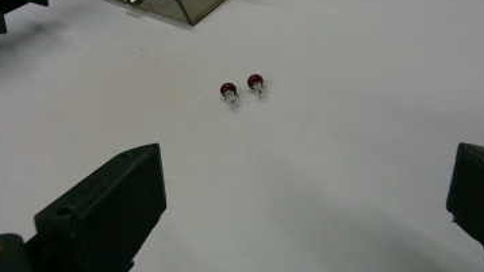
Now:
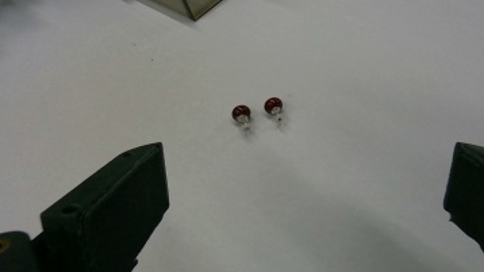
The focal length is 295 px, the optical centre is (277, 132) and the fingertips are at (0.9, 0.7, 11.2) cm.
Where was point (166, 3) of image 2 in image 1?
[170, 15]
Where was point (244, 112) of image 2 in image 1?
[230, 88]
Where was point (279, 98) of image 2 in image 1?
[260, 75]
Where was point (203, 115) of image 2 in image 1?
[197, 96]
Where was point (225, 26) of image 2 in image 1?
[218, 27]
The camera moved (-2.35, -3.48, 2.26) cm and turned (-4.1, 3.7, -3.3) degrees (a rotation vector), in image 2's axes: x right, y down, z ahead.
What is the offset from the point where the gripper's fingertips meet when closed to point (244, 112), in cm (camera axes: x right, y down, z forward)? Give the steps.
Same point in image 1: (230, 88)
Lens distortion: small
Without the rotation = (230, 88) rotated by (4.1, -3.7, 3.3) degrees = (213, 62)
Disparity in y = 62 - 112 = -50 px
Pixels from centre = 62 - 132 = -70 px
Depth = (focal length * move down - pixels from centre * move ahead) / disparity = (295 * (-3.48) - (-70) * 2.26) / (-50) = (-1026.6 - (-158.2)) / (-50) = -868.4 / (-50) = 17.4 cm
Right of the camera = (x - centre x) * depth / focal length = (244 - 277) * 17.4 / 295 = -1.9 cm
Down from the camera = (y - centre y) * depth / focal length = (112 - 132) * 17.4 / 295 = -1.2 cm
Offset = (right, down, depth) - fingertips = (-1.9, -1.2, 17.4) - (0.9, 0.7, 11.2) = (-2.8, -1.9, 6.2) cm
Would the fingertips close on that exact spot? no
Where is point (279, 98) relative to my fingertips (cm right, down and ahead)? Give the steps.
Same point in image 1: (260, 75)
Lens distortion: small
Without the rotation = (260, 75) rotated by (4.1, -3.7, 3.3) degrees = (244, 51)
Disparity in y = 51 - 98 = -47 px
Pixels from centre = 51 - 132 = -81 px
Depth = (focal length * move down - pixels from centre * move ahead) / disparity = (295 * (-3.48) - (-81) * 2.26) / (-47) = (-1026.6 - (-183.06)) / (-47) = -843.54 / (-47) = 17.9 cm
Right of the camera = (x - centre x) * depth / focal length = (279 - 277) * 17.9 / 295 = 0.1 cm
Down from the camera = (y - centre y) * depth / focal length = (98 - 132) * 17.9 / 295 = -2.1 cm
Offset = (right, down, depth) - fingertips = (0.1, -2.1, 17.9) - (0.9, 0.7, 11.2) = (-0.8, -2.8, 6.7) cm
Would the fingertips close on that exact spot? no
